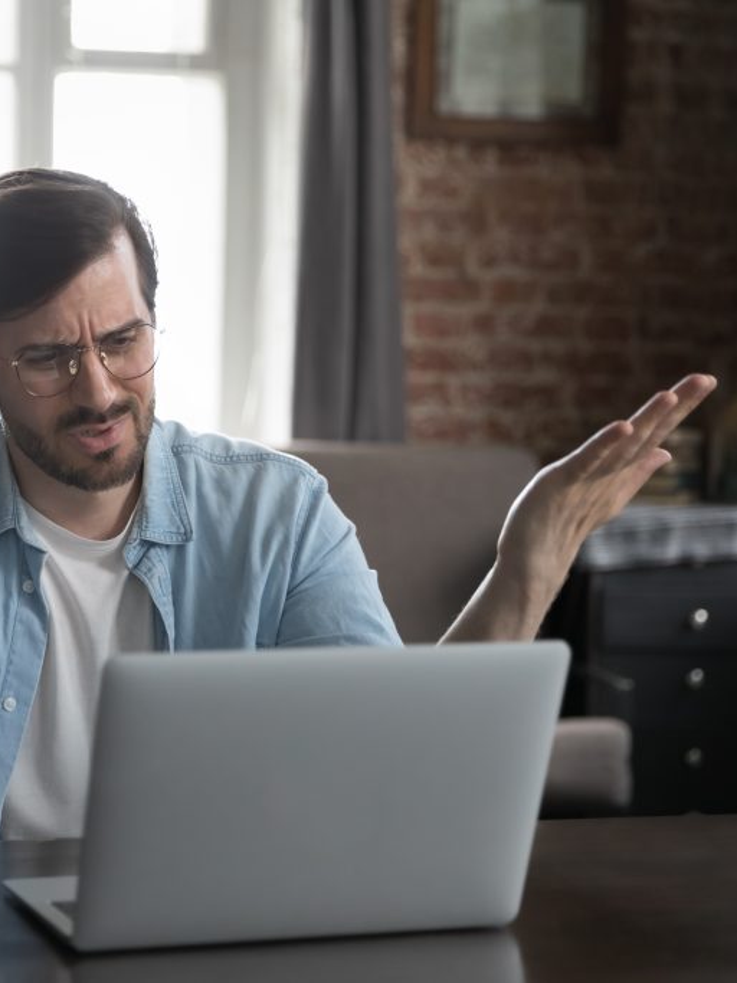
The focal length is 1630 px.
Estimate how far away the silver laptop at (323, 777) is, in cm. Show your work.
Edge pixels: (10, 879), (530, 865)
Physical size ~ 32.0 cm
Size in the image = sqrt((530 - 10)**2 + (879 - 865)**2) = 520 px
Depth = focal length * physical size / size in the image = 1630 * 32.0 / 520 = 100.3 cm
